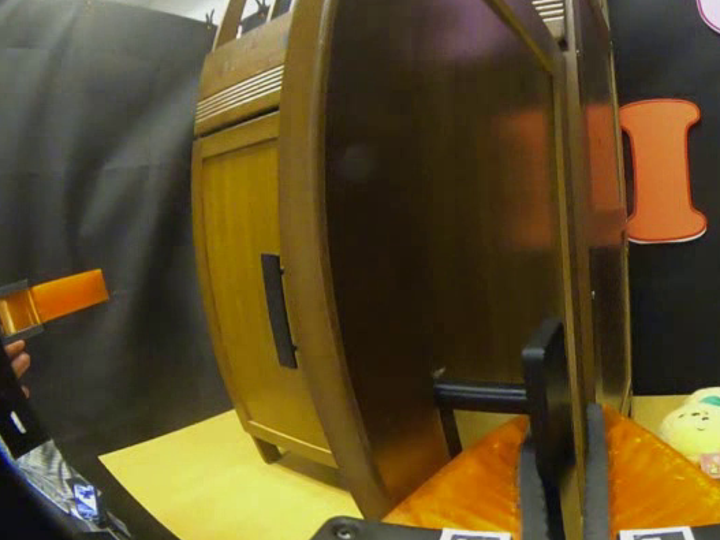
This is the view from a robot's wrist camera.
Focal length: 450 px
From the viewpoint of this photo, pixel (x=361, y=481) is 4.8 in away.
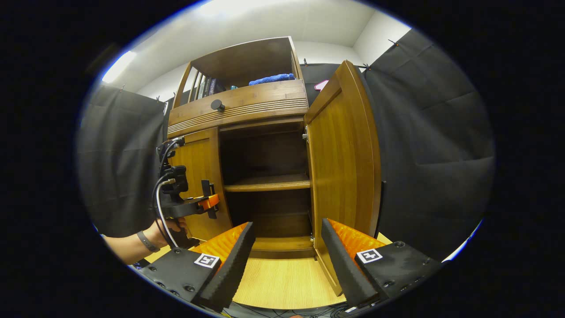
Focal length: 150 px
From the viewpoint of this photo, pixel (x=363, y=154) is 5.4 in away.
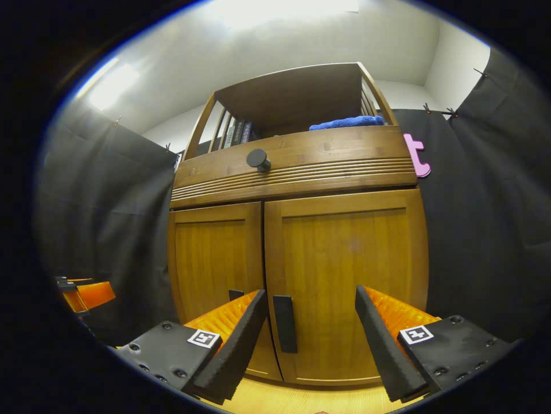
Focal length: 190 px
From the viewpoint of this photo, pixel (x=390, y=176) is 10.4 in away.
